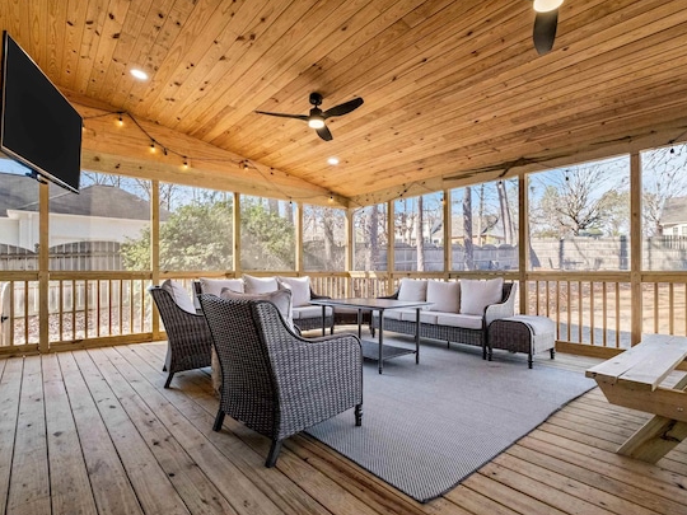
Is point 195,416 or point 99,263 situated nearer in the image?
point 195,416

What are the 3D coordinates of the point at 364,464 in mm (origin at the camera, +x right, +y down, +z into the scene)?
(113, 1096, 1925)

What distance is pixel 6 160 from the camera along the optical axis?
4523 mm

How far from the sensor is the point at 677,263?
12.5 feet

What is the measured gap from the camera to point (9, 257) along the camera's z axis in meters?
4.53

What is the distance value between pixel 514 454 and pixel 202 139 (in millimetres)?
5725

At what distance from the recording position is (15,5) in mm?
3271

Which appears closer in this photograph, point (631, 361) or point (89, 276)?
point (631, 361)

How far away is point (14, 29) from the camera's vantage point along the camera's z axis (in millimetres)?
3605

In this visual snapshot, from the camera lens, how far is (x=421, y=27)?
9.59 feet

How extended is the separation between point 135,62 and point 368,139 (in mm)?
2854

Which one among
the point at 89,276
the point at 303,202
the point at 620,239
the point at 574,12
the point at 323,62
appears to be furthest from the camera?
the point at 303,202

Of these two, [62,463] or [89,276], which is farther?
[89,276]

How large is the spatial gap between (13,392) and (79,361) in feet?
3.52

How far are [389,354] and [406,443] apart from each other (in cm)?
163

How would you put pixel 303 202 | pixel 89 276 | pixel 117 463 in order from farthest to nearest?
pixel 303 202 > pixel 89 276 > pixel 117 463

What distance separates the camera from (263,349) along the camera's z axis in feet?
6.26

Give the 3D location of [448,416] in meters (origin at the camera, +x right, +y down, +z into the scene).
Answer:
(0.74, 1.11, 2.53)

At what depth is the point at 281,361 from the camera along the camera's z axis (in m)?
1.94

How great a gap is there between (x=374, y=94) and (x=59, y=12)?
297cm

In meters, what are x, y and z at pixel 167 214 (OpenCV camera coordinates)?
(-2.66, -0.66, 5.58)

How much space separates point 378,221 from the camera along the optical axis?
706cm

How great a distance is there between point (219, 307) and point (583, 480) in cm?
208
